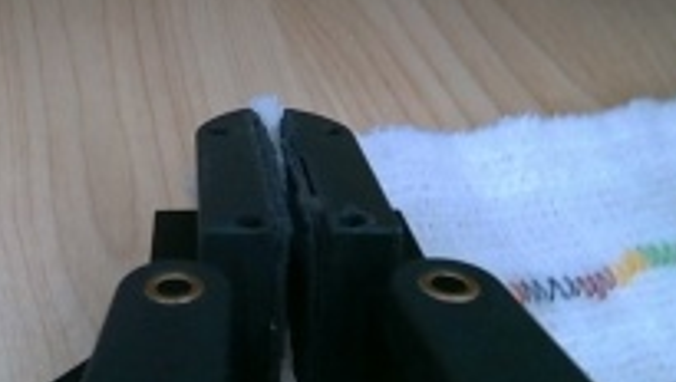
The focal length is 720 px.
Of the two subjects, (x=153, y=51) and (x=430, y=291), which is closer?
(x=430, y=291)

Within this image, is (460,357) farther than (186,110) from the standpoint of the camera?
No

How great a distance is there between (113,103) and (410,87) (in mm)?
68

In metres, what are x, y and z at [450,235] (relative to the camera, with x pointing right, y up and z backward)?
(0.020, -0.008, -0.143)

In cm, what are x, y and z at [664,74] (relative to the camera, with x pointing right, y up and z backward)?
(8.0, 3.0, -19.4)

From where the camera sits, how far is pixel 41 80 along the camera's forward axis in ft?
0.467

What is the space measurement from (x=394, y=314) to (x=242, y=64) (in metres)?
0.100

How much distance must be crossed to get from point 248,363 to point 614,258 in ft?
0.312

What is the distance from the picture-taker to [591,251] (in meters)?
0.151

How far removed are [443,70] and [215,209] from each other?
10.6 centimetres

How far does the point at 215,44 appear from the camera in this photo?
0.159 metres

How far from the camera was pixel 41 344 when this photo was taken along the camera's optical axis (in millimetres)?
121

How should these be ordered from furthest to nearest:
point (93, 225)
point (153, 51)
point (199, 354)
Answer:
point (153, 51), point (93, 225), point (199, 354)

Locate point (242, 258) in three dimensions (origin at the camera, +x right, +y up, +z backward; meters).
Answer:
(-0.010, -0.007, -0.077)

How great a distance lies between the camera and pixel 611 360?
5.25 inches

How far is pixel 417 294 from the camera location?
7.1cm

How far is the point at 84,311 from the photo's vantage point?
125 millimetres

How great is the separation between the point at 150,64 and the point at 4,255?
52 mm

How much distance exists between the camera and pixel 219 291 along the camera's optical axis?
69mm

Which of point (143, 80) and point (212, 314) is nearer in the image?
point (212, 314)

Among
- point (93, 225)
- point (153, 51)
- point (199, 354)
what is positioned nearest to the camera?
point (199, 354)

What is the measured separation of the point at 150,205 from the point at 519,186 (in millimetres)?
76

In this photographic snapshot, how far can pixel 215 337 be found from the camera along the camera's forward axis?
0.063 meters
